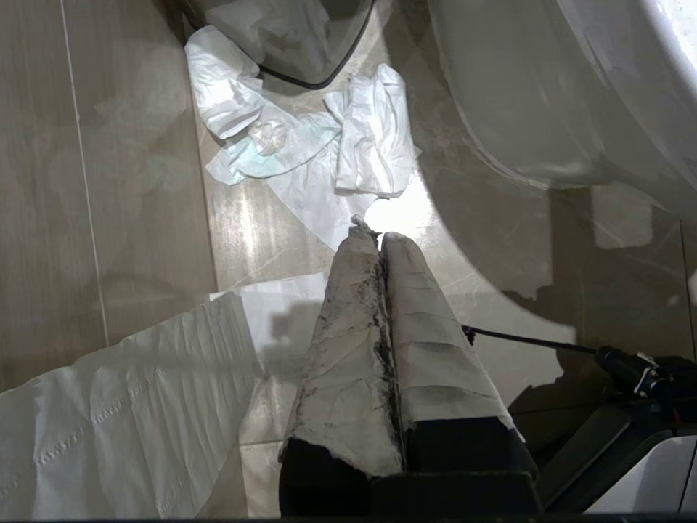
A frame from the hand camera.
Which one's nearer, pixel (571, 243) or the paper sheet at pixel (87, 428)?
The paper sheet at pixel (87, 428)
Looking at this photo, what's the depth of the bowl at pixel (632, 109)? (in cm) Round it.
Approx. 25 centimeters
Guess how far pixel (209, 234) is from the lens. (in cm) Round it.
Approx. 64 centimeters
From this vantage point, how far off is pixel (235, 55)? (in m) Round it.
Approx. 0.61 meters
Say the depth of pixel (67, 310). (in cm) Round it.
Approx. 33 centimeters
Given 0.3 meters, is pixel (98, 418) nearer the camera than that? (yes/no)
Yes
